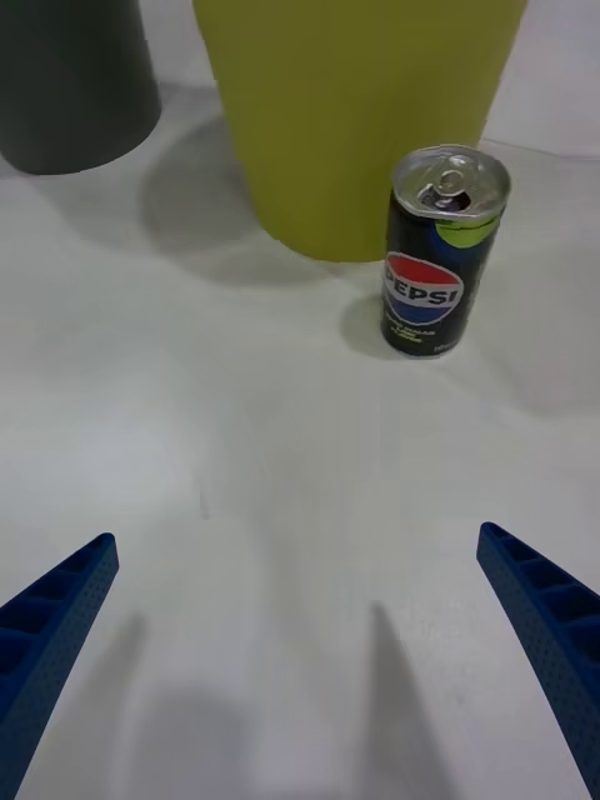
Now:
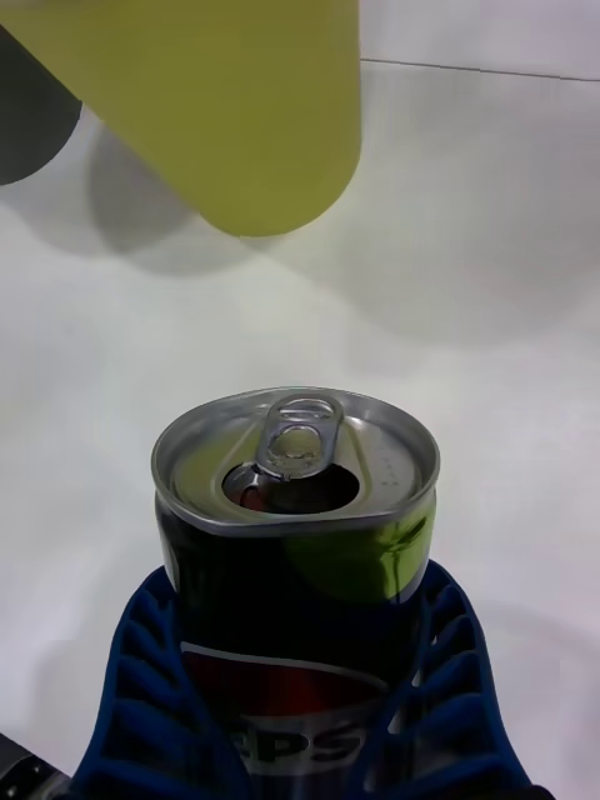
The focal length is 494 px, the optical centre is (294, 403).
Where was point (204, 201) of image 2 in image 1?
[293, 192]
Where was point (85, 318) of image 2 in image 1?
[102, 308]
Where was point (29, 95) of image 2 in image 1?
[110, 86]
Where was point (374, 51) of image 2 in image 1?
hidden
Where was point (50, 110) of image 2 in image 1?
[125, 111]
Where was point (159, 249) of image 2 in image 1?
[212, 254]
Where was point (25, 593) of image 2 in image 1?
out of view
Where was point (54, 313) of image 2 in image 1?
[63, 298]
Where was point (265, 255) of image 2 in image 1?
[340, 277]
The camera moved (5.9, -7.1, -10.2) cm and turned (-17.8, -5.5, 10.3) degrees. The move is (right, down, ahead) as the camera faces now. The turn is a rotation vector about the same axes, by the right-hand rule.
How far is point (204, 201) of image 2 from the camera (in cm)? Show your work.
Same point in image 1: (293, 192)
Lens distortion: small
With the camera's turn undone = (293, 192) rotated by (17.8, 5.5, -10.3) degrees = (284, -25)
Disparity in y = -25 − 201 = -226 px
Pixels from centre = -25 − 403 = -428 px
Depth = (focal length × move down − pixels from centre × move ahead) ÷ disparity = (494 × (-7.1) − (-428) × (-10.2)) ÷ (-226) = (-3507.4 − 4365.6) ÷ (-226) = -7873 ÷ (-226) = 34.8 cm
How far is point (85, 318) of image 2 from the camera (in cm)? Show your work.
Same point in image 1: (102, 308)
Lens distortion: small
With the camera's turn undone = (102, 308) rotated by (17.8, 5.5, -10.3) degrees = (109, 177)
Disparity in y = 177 − 318 = -141 px
Pixels from centre = 177 − 403 = -226 px
Depth = (focal length × move down − pixels from centre × move ahead) ÷ disparity = (494 × (-7.1) − (-226) × (-10.2)) ÷ (-141) = (-3507.4 − 2305.2) ÷ (-141) = -5812.6 ÷ (-141) = 41.2 cm
